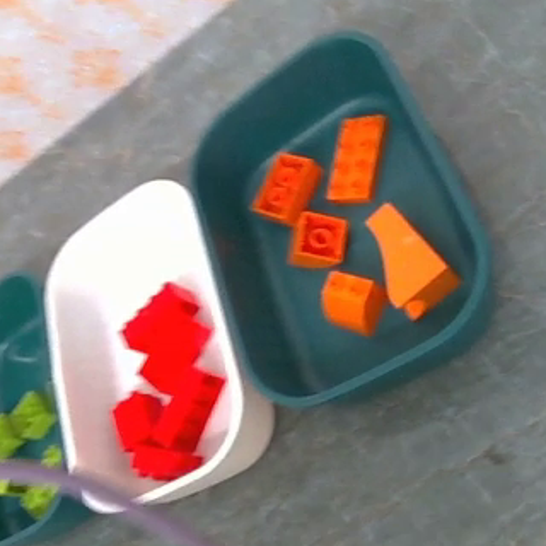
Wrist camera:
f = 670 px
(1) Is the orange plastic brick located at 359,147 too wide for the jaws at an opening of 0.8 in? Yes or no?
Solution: yes
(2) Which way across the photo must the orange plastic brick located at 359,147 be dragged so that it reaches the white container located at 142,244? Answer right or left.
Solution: left
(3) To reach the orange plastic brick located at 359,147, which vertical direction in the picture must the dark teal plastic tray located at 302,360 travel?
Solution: up
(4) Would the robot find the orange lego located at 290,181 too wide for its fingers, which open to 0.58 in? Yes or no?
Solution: yes
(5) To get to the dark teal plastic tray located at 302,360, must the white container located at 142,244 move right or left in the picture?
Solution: right
